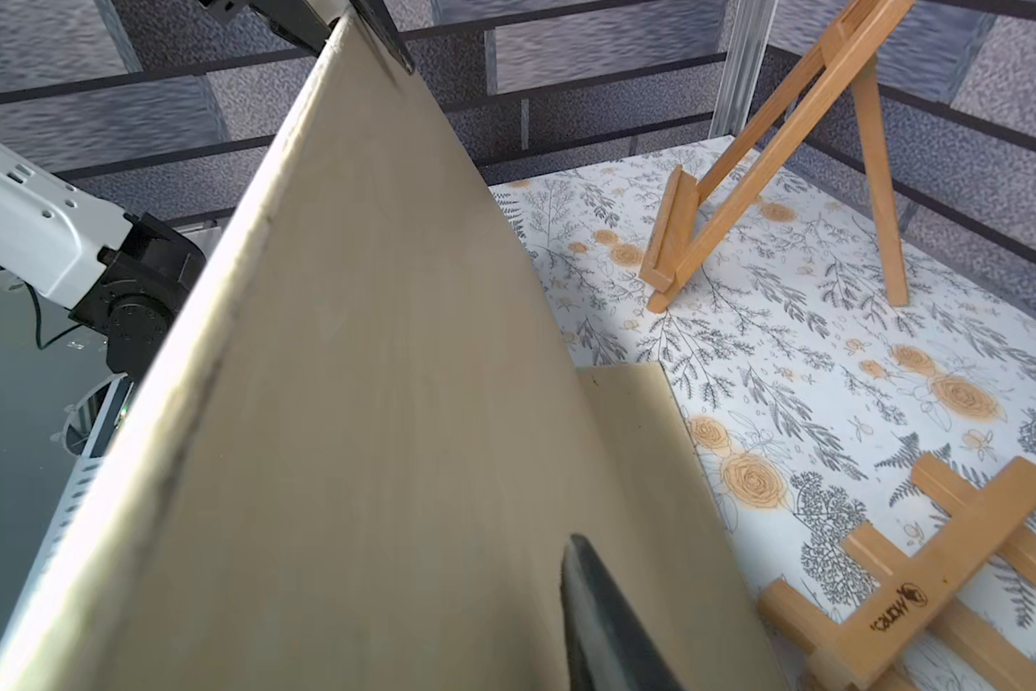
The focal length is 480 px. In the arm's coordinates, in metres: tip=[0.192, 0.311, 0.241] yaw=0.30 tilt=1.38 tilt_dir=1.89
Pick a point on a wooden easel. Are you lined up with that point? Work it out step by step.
Wooden easel: pixel (849, 43)
Where the gripper would land if lowered vertically: below the image
Gap right in the image ≈ 0.258 m
Gap up in the image ≈ 0.315 m
Image right, in the arm's axes = (cos(yaw), sin(yaw)) = (cos(0.30), sin(0.30)) = (0.955, 0.296)
Image up, in the arm's axes = (-sin(yaw), cos(yaw)) = (-0.296, 0.955)
Move = gap right × image right + gap up × image up = 0.258 × (0.955, 0.296) + 0.315 × (-0.296, 0.955) = (0.153, 0.377) m
New position = tip + move = (0.192, 0.311) + (0.153, 0.377) = (0.345, 0.688) m
Length of the move = √(0.153² + 0.377²) = 0.407 m
Lined up (within 0.02 m)? 0.407 ≥ 0.02, so no
